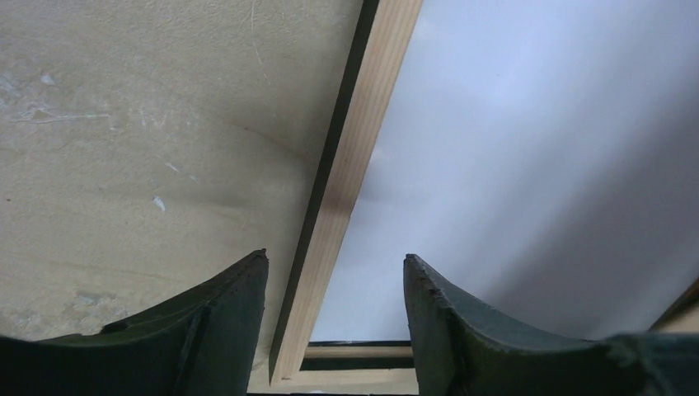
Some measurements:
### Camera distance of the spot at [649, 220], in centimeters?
About 23.5 centimeters.

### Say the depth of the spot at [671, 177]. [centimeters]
About 21.7 centimeters.

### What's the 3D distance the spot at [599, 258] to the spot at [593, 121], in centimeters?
About 11.5 centimeters.

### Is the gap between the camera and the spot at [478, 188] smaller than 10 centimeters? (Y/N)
N.

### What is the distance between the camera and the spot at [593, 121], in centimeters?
About 18.1 centimeters.

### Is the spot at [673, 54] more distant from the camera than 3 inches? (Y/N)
Y.

